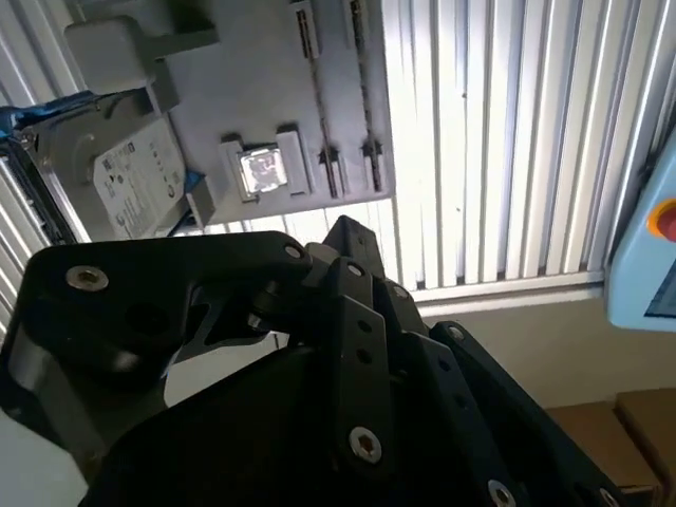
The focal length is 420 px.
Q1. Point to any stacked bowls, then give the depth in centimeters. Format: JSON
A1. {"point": null, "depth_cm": null}

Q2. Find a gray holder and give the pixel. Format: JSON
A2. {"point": [263, 86]}

